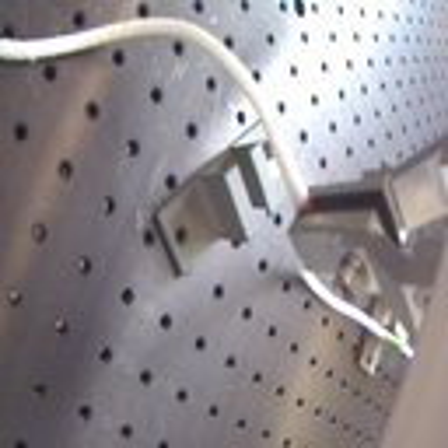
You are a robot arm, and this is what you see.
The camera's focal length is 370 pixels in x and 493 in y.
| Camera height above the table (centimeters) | 17.0 |
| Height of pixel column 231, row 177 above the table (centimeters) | 2.8 |
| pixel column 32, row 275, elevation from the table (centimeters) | 0.0 |
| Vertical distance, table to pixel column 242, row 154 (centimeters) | 1.7 |
